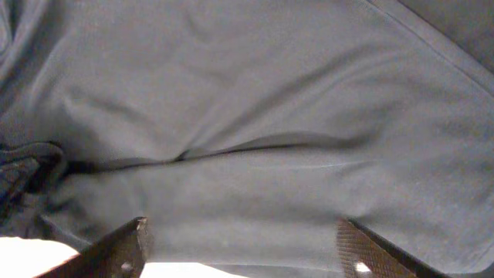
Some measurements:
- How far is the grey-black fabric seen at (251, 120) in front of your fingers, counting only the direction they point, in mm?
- around 165 millimeters
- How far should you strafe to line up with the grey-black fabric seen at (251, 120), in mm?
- 5 millimeters right
